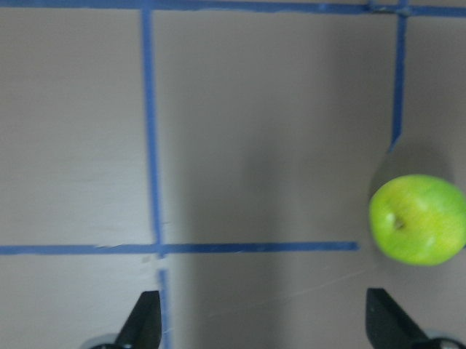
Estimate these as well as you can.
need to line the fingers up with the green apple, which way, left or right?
right
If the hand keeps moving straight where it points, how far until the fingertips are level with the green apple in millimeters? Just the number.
178
